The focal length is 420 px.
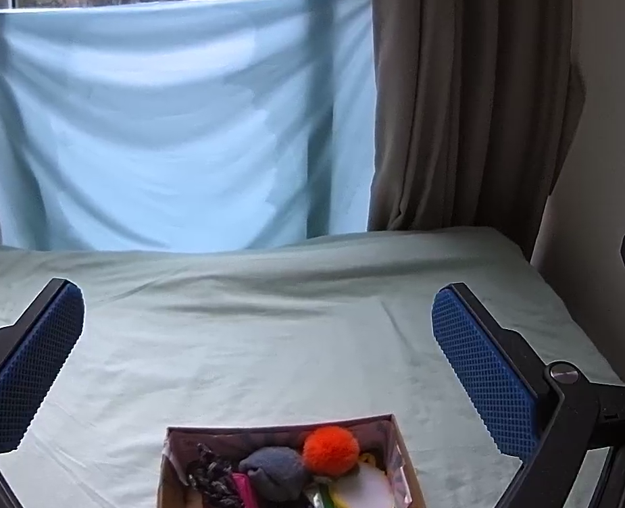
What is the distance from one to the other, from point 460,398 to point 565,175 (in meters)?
0.663

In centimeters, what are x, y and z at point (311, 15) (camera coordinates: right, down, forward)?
(0.9, -58.3, 90.7)

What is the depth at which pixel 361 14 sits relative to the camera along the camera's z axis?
905 mm

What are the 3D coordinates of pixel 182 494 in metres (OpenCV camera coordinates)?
(-0.168, 0.357, 0.507)

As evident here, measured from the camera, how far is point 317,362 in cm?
77.5

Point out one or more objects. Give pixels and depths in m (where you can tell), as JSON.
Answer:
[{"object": "pale green bed sheet", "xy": [233, 346], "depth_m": 0.795}, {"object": "black-and-white rope toy", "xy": [216, 478]}, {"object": "hanging light blue cloth", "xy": [165, 130], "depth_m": 0.972}, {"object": "orange pompom", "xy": [331, 451], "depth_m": 0.514}, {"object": "small open cardboard box", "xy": [413, 488], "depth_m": 0.465}, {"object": "grey soft ball", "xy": [275, 473], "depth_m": 0.502}]

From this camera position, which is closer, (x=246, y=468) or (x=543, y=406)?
(x=543, y=406)

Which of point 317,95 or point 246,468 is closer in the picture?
point 246,468

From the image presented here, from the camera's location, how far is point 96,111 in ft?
2.998

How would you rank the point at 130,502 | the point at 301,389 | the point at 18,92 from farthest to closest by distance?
1. the point at 18,92
2. the point at 301,389
3. the point at 130,502

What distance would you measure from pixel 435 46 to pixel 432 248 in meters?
0.492

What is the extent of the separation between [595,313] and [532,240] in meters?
0.308

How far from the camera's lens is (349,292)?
0.931 m

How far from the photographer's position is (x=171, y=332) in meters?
0.808

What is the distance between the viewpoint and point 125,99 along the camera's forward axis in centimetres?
91.4

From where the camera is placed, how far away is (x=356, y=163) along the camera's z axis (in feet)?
3.596

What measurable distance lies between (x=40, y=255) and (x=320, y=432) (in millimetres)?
884

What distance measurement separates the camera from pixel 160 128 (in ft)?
3.169
